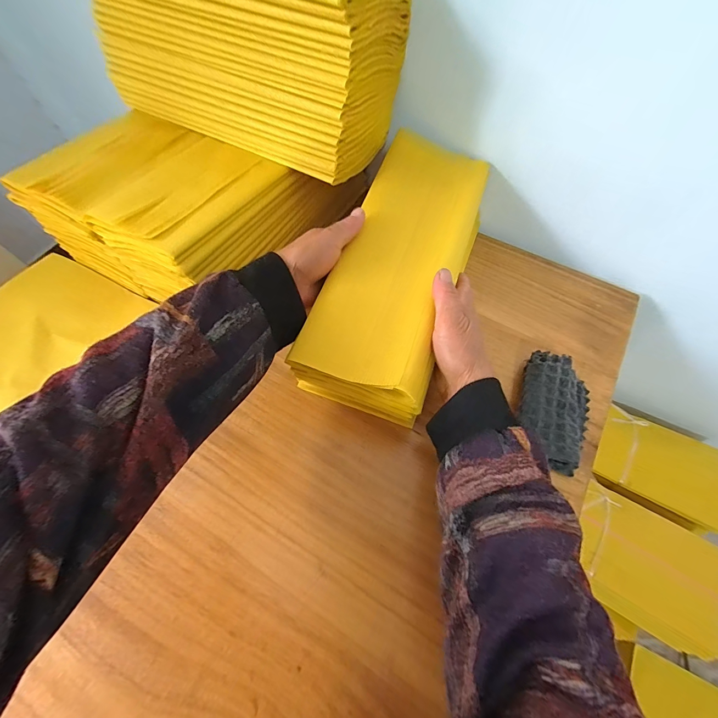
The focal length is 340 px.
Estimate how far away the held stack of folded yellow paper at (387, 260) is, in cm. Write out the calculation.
Endpoints: (450, 151), (344, 404)
Real size: about 29.8 cm
Size in the image = sqrt((450 - 344)^2 + (404 - 151)^2) = 274 px
Depth = focal length * real size / size in the image = 340 * 29.8 / 274 = 37.0 cm
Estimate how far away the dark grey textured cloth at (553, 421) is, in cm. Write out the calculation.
Endpoints: (570, 357), (550, 469)
Real size: about 11.7 cm
Size in the image = sqrt((570 - 550)^2 + (469 - 357)^2) = 114 px
Depth = focal length * real size / size in the image = 340 * 11.7 / 114 = 34.9 cm
